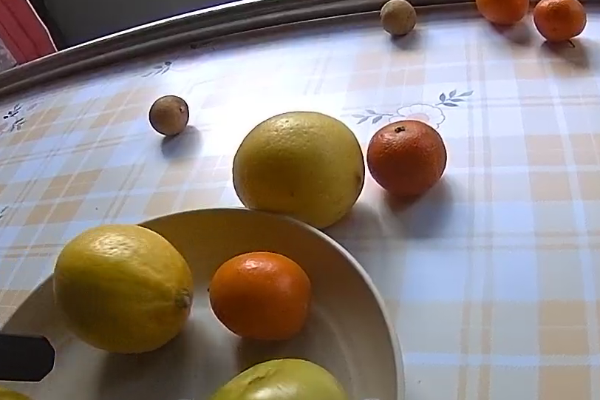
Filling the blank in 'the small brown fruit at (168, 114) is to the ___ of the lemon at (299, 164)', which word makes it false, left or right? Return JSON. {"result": "right"}
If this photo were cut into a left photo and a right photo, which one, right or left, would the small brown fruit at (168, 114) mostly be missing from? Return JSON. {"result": "right"}
